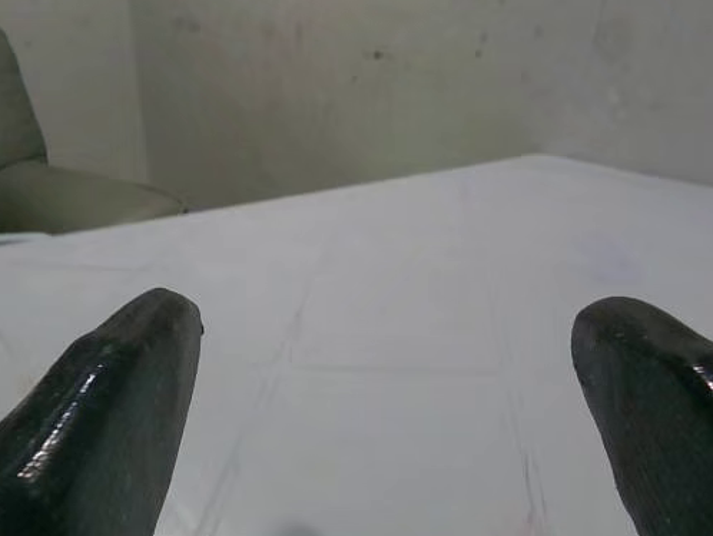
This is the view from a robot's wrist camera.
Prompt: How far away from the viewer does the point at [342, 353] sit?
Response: Close to 28.5 cm.

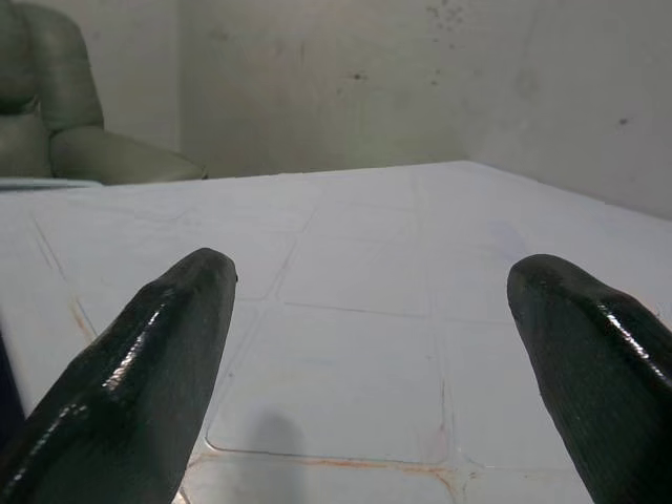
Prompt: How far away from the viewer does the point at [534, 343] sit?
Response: Close to 9.0 cm.

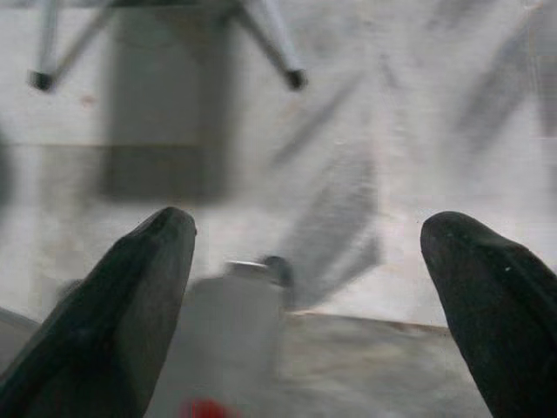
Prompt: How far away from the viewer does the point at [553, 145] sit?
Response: Close to 66.4 cm.

